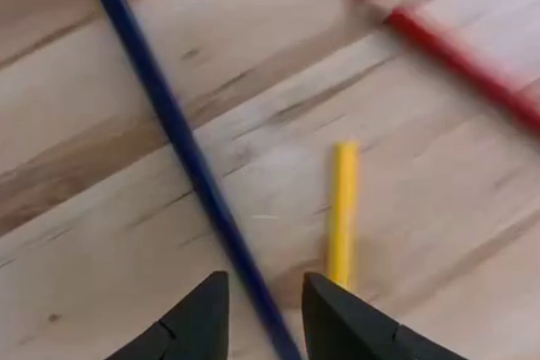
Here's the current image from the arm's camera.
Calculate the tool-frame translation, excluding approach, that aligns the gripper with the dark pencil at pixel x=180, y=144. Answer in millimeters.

28 left, 34 up

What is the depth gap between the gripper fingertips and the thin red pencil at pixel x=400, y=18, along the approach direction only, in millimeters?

62

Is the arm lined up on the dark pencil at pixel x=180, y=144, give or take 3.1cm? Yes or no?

No

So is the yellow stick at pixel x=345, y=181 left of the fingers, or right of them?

right

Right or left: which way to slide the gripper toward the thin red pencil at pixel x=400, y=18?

right

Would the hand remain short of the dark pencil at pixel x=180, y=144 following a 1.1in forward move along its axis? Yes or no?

Yes

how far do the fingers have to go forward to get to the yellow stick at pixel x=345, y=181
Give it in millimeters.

41

